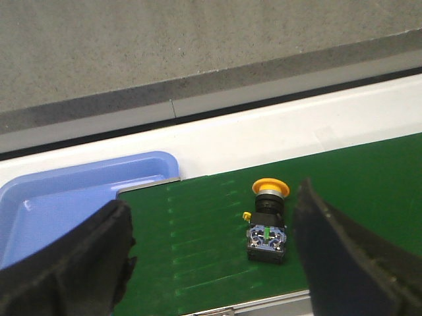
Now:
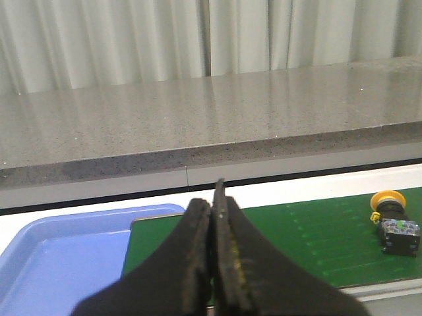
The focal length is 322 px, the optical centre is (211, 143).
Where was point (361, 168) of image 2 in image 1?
[374, 81]
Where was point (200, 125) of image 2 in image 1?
[183, 37]
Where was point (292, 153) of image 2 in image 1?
[296, 74]
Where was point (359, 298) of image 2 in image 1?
hidden
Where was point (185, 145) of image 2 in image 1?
[167, 76]
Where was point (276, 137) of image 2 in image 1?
[278, 57]
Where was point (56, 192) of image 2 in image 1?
[25, 139]
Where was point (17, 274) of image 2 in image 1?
[4, 247]
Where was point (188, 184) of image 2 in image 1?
[175, 116]
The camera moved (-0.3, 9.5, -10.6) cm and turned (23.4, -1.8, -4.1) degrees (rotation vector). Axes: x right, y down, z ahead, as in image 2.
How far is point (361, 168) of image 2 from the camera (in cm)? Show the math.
In image 1: (374, 81)
Lens distortion: small
Without the rotation = (374, 81) rotated by (-23.4, 1.8, 4.1) degrees = (389, 227)
Shift in y = 227 - 168 = 59 px
Pixels from centre = 227 - 143 = 84 px
Depth = (focal length * move down - pixels from centre * move ahead) / shift = (322 * 9.5 - 84 * (-10.6)) / 59 = (3059 - (-890.4)) / 59 = 3949.4 / 59 = 66.9 cm
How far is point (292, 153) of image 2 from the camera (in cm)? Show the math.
In image 1: (296, 74)
Lens distortion: small
Without the rotation = (296, 74) rotated by (-23.4, 1.8, 4.1) degrees = (307, 214)
Shift in y = 214 - 153 = 61 px
Pixels from centre = 214 - 143 = 71 px
Depth = (focal length * move down - pixels from centre * move ahead) / shift = (322 * 9.5 - 71 * (-10.6)) / 61 = (3059 - (-752.6)) / 61 = 3811.6 / 61 = 62.5 cm
